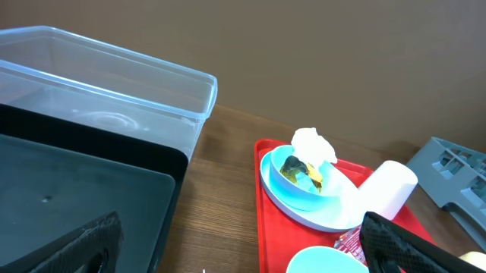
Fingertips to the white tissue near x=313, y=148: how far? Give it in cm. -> 31.4cm
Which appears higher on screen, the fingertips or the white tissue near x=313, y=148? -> the white tissue near x=313, y=148
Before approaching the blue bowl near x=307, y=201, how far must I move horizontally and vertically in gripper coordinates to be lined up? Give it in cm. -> 9.0cm to the right and 15.9cm down
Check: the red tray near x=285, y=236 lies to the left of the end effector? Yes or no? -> no
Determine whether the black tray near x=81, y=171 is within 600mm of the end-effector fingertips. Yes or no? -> yes
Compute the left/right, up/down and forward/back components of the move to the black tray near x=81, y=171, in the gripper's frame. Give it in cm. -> 19.9cm to the left, 9.8cm down and 18.1cm forward
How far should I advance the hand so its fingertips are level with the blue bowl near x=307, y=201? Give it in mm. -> 199mm
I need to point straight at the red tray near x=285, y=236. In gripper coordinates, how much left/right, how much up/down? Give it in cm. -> 5.6cm to the right and 18.5cm down
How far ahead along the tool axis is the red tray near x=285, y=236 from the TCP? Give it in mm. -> 161mm
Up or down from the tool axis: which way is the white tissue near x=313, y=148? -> down
